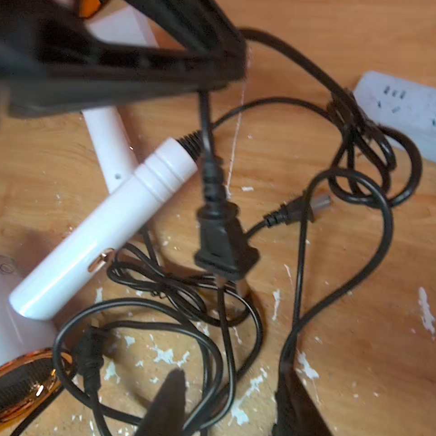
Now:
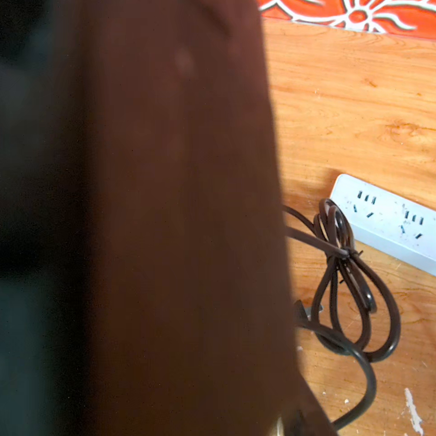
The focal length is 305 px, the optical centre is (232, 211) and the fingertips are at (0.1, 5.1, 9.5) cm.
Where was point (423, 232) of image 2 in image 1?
out of view
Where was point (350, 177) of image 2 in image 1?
[377, 74]
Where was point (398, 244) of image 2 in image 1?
[426, 137]
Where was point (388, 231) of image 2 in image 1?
[416, 125]
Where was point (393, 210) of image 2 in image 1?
[425, 103]
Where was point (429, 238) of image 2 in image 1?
out of view
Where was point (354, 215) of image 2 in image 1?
[377, 111]
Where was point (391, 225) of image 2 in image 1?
[420, 119]
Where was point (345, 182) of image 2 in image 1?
[371, 78]
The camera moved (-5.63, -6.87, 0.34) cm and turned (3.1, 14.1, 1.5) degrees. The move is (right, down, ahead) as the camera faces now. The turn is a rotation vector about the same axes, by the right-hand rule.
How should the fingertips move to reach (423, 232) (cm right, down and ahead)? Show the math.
Same point in image 1: out of view, so can't triangulate
Depth ≈ 26.6 cm
Right of the camera = (x − centre x) × depth ÷ focal length = (423 − 232) × 26.6 ÷ 305 = 16.7 cm
Down from the camera = (y − centre y) × depth ÷ focal length = (232 − 211) × 26.6 ÷ 305 = 1.8 cm
From the fingertips = (right, down, depth) − fingertips = (16.7, 1.8, 26.6) − (0.1, 5.1, 9.5) = (16.6, -3.3, 17.1) cm
Between the fingers? no
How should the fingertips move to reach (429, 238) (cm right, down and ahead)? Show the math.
Same point in image 1: out of view, so can't triangulate
Depth ≈ 26.4 cm
Right of the camera = (x − centre x) × depth ÷ focal length = (429 − 232) × 26.4 ÷ 305 = 17.1 cm
Down from the camera = (y − centre y) × depth ÷ focal length = (238 − 211) × 26.4 ÷ 305 = 2.3 cm
From the fingertips = (right, down, depth) − fingertips = (17.1, 2.3, 26.4) − (0.1, 5.1, 9.5) = (17.0, -2.8, 16.9) cm
Between the fingers? no
